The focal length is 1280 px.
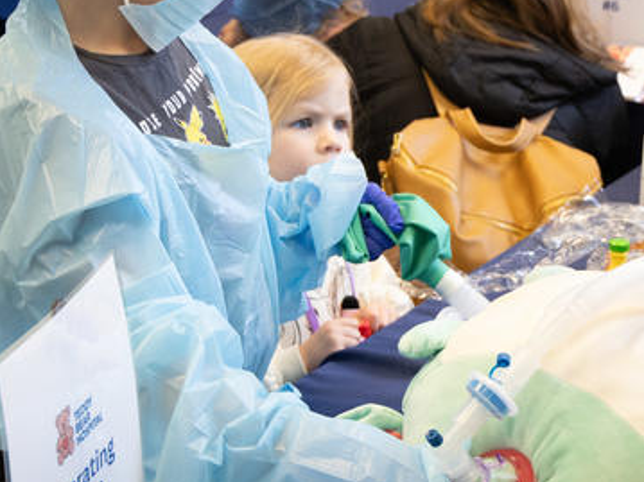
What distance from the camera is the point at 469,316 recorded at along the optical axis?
5.16ft

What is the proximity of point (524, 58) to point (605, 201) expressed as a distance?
0.39 m

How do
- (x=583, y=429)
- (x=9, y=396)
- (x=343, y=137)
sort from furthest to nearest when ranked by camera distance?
(x=343, y=137)
(x=583, y=429)
(x=9, y=396)

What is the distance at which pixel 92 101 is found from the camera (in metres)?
1.24

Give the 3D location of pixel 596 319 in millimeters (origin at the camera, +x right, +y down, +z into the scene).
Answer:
(270, 78, 1252)

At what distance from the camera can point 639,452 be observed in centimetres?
117

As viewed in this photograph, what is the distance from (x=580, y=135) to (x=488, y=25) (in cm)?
28

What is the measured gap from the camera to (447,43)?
245 cm

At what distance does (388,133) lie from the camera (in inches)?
98.7

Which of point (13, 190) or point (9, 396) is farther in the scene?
point (13, 190)

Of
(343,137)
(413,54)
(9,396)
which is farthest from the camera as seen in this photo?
(413,54)

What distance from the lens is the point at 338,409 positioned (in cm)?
151

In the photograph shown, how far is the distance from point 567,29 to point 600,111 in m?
0.18

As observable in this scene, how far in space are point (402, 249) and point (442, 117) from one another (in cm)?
88

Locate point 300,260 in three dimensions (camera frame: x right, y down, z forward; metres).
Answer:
(-0.03, 0.02, 1.63)

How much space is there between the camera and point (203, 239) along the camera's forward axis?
137cm

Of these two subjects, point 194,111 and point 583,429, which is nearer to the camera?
point 583,429

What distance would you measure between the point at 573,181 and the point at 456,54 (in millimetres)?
332

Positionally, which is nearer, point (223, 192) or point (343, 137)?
point (223, 192)

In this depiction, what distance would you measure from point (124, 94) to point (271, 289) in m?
0.35

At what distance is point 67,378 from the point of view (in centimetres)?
97

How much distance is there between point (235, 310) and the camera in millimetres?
1438

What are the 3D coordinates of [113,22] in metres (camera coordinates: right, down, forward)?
(-0.22, -0.23, 1.35)
